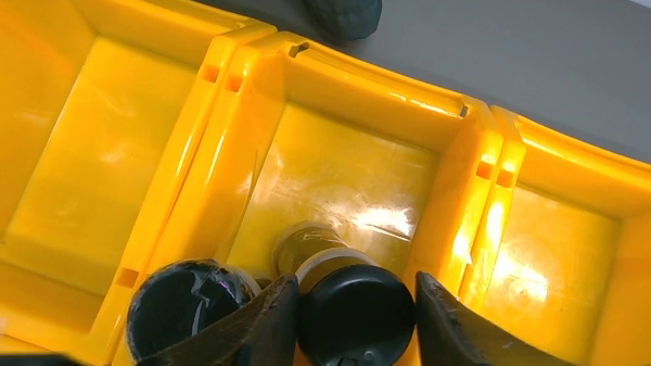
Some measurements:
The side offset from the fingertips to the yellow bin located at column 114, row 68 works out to 14.4 centimetres left.
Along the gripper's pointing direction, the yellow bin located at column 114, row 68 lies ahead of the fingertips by 15.0 centimetres.
